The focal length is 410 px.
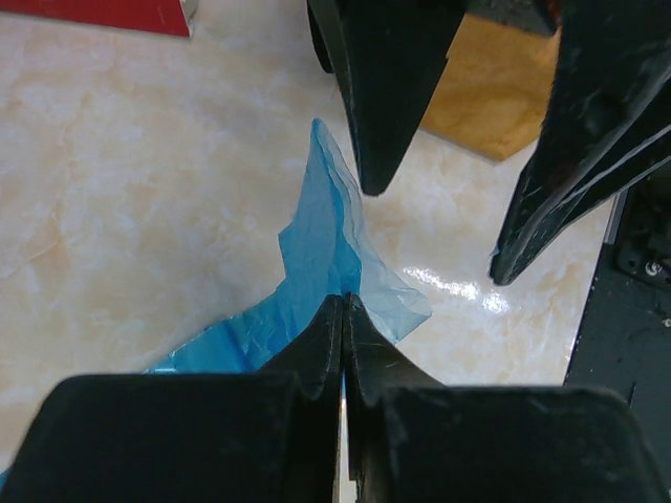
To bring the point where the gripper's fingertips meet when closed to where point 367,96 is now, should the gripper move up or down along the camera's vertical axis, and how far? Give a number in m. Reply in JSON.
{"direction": "up", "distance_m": 0.075}

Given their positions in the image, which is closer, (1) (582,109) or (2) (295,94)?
(1) (582,109)

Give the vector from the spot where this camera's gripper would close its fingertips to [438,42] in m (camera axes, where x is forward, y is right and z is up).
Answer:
(0.004, 0.036, 0.098)

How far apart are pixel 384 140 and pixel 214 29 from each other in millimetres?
314

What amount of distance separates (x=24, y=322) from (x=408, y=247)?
0.320 m

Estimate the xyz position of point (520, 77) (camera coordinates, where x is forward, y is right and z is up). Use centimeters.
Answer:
(31.8, 14.1, 13.7)

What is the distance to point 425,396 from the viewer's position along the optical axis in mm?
33

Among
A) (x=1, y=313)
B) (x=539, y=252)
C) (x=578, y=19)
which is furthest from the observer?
(x=1, y=313)

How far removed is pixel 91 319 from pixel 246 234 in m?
0.140

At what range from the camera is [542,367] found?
0.369 metres

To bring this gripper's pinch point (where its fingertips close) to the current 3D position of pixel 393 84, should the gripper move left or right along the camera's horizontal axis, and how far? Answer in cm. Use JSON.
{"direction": "right", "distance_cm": 1.9}

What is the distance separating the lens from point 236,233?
1.165 ft

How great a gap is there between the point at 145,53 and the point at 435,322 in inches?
14.28

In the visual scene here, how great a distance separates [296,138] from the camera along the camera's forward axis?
381 millimetres

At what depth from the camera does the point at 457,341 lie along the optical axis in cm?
36.3

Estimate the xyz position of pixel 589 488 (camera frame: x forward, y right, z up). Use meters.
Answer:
(0.029, 0.018, -0.017)

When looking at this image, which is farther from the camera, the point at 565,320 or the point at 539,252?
the point at 565,320

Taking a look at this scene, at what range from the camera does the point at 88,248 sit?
335 millimetres

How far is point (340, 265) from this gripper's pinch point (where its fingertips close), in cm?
1.4

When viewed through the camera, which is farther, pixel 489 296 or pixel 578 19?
pixel 489 296

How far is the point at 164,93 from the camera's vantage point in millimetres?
371

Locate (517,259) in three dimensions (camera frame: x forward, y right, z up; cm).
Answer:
(12.9, 5.6, -0.2)

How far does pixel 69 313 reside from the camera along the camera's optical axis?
32.3 centimetres

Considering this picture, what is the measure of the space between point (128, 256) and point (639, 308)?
469mm

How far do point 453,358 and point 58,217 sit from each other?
356mm

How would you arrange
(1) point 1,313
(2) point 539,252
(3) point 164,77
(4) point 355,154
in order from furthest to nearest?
(3) point 164,77 → (1) point 1,313 → (4) point 355,154 → (2) point 539,252

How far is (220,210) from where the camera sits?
1.172ft
